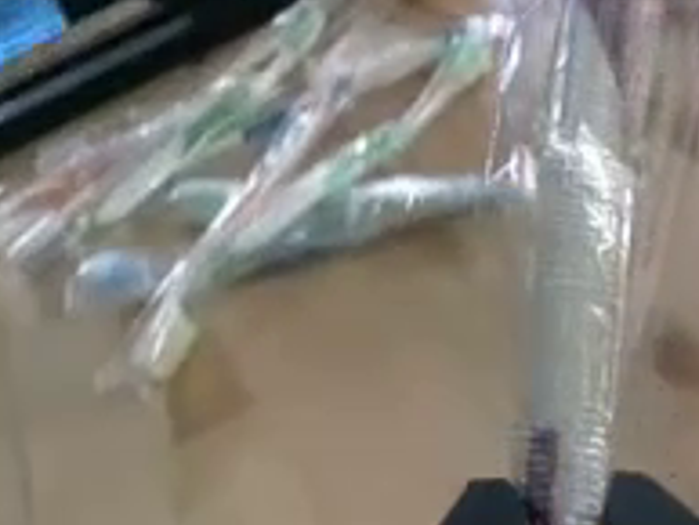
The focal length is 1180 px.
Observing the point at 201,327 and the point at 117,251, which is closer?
the point at 201,327

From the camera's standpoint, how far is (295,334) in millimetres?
433

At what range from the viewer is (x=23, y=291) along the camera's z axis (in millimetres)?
545

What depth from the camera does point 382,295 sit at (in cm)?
43.1

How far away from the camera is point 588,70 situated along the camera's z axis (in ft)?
0.42

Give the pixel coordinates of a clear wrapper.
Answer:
(595, 135)

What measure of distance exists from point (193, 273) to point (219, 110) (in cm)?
15.3

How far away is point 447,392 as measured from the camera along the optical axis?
371mm

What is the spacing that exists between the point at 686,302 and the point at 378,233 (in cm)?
14.4

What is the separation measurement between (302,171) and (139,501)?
0.629ft

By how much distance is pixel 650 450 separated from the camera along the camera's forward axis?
0.32 m

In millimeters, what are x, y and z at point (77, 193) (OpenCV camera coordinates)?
(-132, -33, 593)

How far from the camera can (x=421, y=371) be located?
38.5 cm

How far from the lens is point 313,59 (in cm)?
64.1

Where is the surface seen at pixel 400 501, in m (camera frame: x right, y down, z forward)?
(0.015, 0.070, 0.339)

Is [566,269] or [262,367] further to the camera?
[262,367]

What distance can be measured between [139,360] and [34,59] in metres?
0.40

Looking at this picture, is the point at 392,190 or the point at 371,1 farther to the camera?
the point at 371,1
